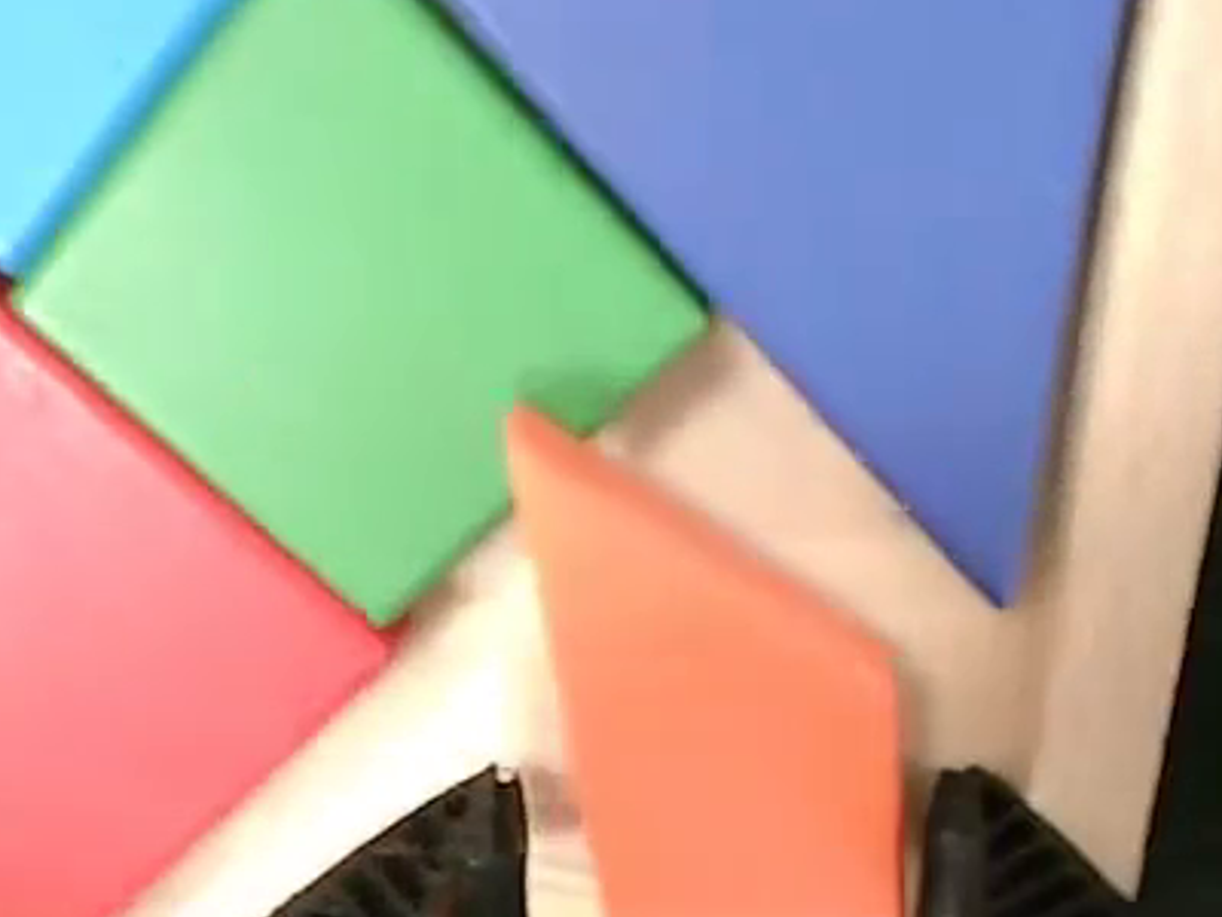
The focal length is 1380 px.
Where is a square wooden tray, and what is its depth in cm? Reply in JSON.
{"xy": [1211, 383], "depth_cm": 10.2}
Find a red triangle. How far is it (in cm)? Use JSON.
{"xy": [22, 567], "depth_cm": 11.2}
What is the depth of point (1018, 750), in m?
0.121
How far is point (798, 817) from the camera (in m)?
0.121
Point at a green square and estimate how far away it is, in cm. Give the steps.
Position in the image: (340, 304)
Edges: (165, 442), (521, 111)
Size in the image = √((521 − 165)² + (442 − 111)²) = 486 px
True size ≈ 3.7 cm
Distance from the camera = focal length × true size / size in the image = 1380 × 3.7 / 486 = 10.5 cm
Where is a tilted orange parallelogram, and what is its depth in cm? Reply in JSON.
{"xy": [722, 796], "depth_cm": 12.1}
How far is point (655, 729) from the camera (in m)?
0.118
